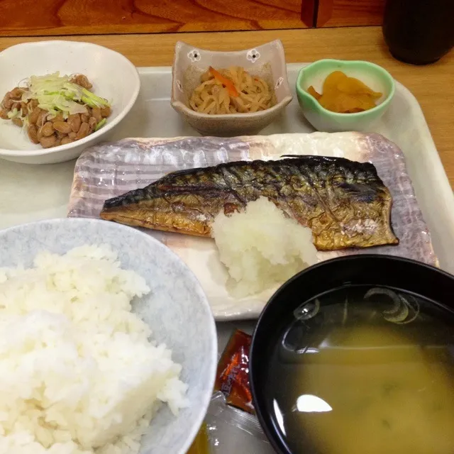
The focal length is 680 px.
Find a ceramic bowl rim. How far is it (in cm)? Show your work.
Pixel: (231, 115)
Opposite edges: (172, 87), (289, 84)
Span in pixels = sqrt((289 - 172)^2 + (87 - 84)^2) = 117 px
Actual span ≈ 9.1 cm
Depth = focal length * actual span / span in pixels = 680 * 9.1 / 117 = 52.9 cm
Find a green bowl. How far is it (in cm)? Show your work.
Pixel: (352, 71)
Opposite edges: (297, 96), (394, 91)
Span in pixels = sqrt((394 - 297)^2 + (96 - 91)^2) = 97 px
Actual span ≈ 7.9 cm
Depth = focal length * actual span / span in pixels = 680 * 7.9 / 97 = 55.4 cm
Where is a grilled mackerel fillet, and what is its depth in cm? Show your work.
Pixel: (284, 183)
Opposite edges: (107, 200), (390, 200)
Span in pixels = 390 - 107 = 283 px
Actual span ≈ 20.6 cm
Depth = focal length * actual span / span in pixels = 680 * 20.6 / 283 = 49.5 cm
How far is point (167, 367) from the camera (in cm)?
37.5
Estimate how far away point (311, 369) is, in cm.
40.3
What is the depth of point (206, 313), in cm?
38.6
